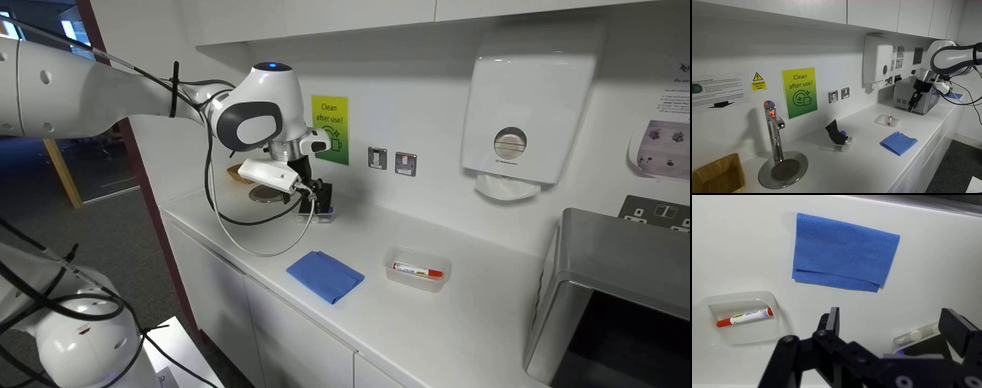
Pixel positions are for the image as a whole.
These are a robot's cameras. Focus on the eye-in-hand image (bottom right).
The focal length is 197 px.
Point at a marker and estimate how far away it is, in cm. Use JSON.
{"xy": [749, 316], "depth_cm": 42.3}
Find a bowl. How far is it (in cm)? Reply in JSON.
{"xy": [742, 297], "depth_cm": 41.8}
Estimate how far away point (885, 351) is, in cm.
55.8
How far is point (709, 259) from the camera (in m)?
0.366
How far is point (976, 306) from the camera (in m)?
0.483
